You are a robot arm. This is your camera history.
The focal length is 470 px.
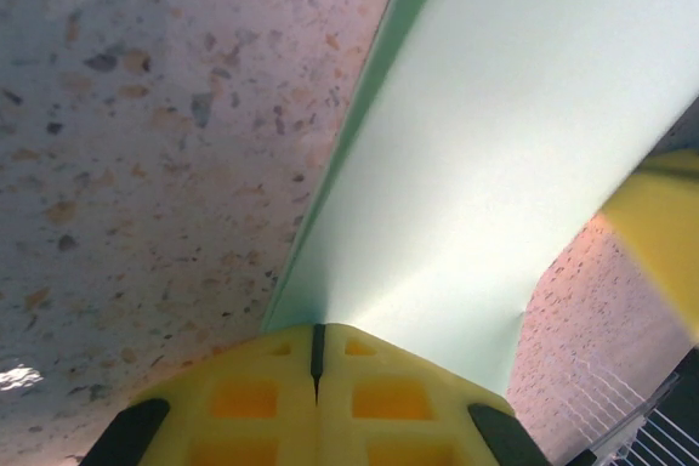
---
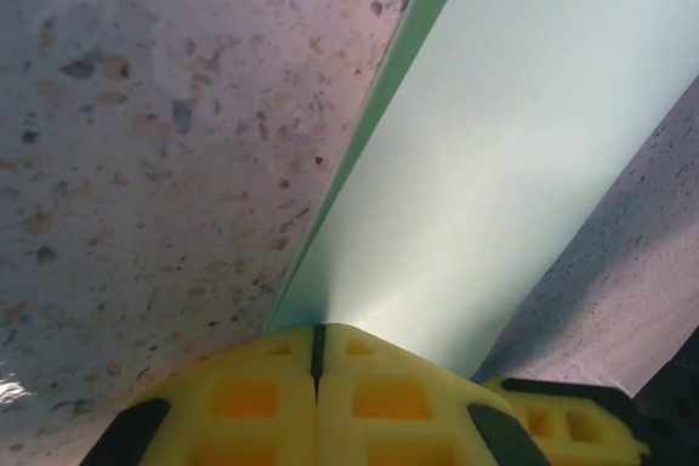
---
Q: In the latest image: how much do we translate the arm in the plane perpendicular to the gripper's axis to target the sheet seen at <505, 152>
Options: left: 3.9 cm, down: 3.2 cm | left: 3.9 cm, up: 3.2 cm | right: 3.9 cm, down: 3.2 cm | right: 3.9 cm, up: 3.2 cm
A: right: 3.9 cm, up: 3.2 cm
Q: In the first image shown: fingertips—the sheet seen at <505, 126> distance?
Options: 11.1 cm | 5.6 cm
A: 5.6 cm
